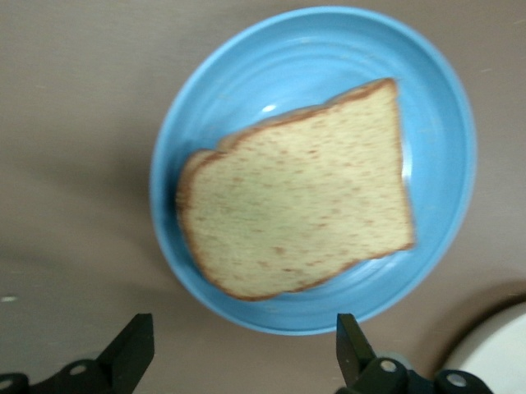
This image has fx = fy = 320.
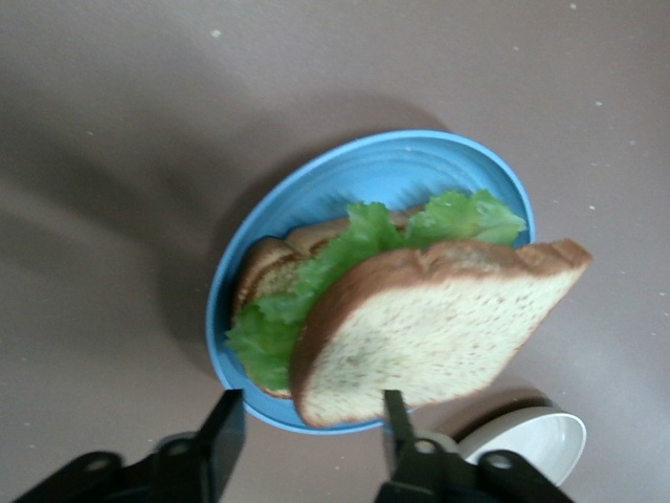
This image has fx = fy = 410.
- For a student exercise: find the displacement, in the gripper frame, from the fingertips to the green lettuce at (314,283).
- 0.000 m to the right / 0.050 m up / 0.009 m forward
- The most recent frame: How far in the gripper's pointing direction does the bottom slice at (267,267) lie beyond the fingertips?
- 0.032 m
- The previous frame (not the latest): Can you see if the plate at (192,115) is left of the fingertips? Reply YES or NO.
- YES
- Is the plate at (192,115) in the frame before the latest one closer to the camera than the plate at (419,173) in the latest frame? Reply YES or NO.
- YES
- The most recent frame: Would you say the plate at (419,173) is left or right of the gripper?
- Right
